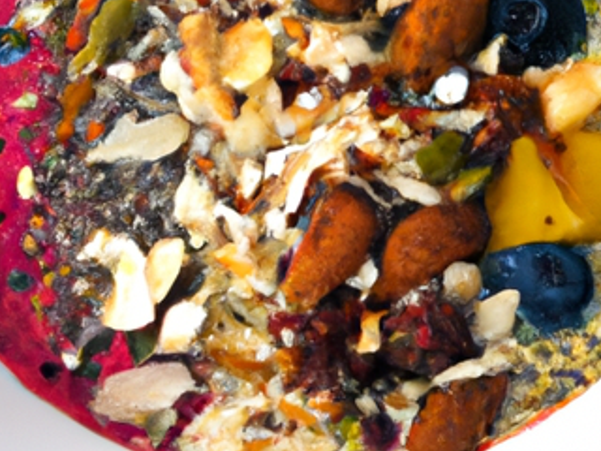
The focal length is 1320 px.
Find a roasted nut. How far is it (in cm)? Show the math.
Position in the image: (331, 245)
Endpoints: (293, 307), (363, 192)
Size in the image = √((363 − 293)² + (307 − 192)²) = 135 px
Physical size ≈ 1.9 cm
Depth = focal length × physical size ÷ size in the image = 1320 × 1.9 ÷ 135 = 18.6 cm
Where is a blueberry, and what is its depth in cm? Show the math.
Position in the image: (541, 282)
Endpoints: (483, 258), (588, 301)
Size in the image = √((588 − 483)² + (301 − 258)²) = 113 px
Physical size ≈ 1.7 cm
Depth = focal length × physical size ÷ size in the image = 1320 × 1.7 ÷ 113 = 19.9 cm
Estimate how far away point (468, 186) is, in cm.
19.3
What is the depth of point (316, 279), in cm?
19.0
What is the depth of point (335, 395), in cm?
19.5
